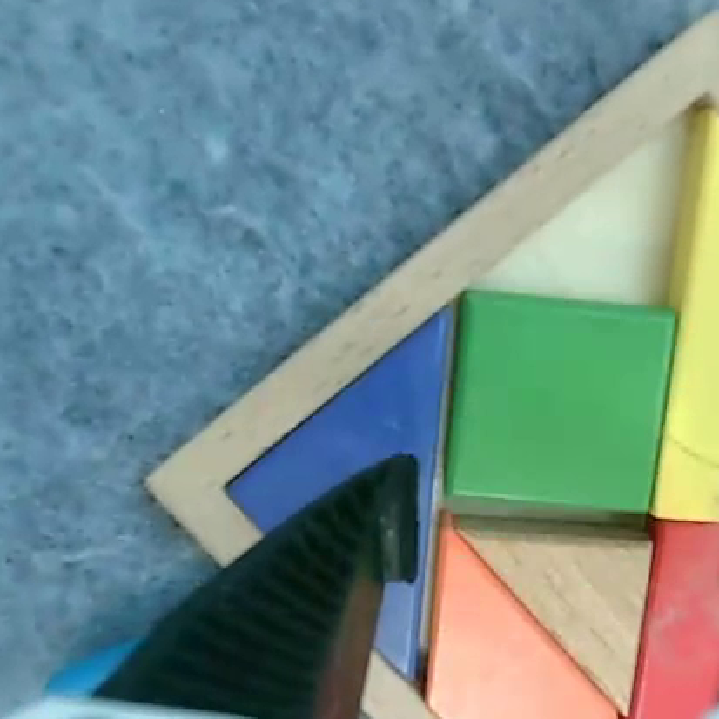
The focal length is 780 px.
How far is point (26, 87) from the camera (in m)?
0.126
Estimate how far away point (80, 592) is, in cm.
14.2
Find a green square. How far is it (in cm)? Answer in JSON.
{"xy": [563, 380], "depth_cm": 13.0}
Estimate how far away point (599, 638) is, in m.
0.139
